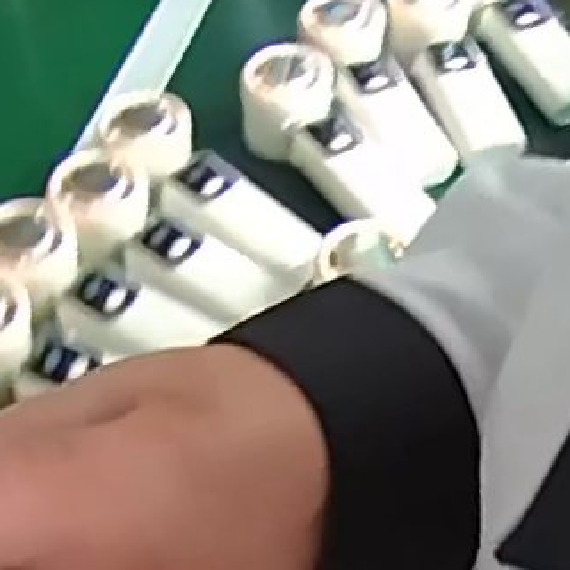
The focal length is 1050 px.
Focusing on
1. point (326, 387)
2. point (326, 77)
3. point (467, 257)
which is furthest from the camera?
point (326, 77)

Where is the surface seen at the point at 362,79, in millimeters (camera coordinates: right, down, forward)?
(52, -138, 702)

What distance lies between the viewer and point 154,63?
859mm

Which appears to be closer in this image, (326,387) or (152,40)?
(326,387)

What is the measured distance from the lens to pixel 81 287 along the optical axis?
1.866ft

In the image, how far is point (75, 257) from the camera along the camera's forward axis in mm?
574

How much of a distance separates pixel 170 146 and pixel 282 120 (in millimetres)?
77

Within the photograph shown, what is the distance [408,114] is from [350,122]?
0.042m

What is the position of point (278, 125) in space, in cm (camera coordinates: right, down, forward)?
(-0.4, -10.0, 65.9)

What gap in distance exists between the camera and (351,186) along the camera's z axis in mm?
644

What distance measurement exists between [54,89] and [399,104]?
76.6 cm

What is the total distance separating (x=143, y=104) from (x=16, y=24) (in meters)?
0.673

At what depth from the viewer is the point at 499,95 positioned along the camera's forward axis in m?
0.689

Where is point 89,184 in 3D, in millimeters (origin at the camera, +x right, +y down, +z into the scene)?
(-113, -58, 600)

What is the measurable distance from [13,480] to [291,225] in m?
0.433

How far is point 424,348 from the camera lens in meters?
0.263

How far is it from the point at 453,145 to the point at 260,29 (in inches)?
10.38

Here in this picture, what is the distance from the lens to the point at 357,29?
0.714m

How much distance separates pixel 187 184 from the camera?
2.066ft

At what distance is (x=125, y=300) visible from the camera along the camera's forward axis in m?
0.564

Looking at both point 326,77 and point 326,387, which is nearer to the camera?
point 326,387

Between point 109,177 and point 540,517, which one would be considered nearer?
point 540,517

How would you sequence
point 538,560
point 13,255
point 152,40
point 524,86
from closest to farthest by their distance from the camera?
point 538,560 < point 13,255 < point 524,86 < point 152,40
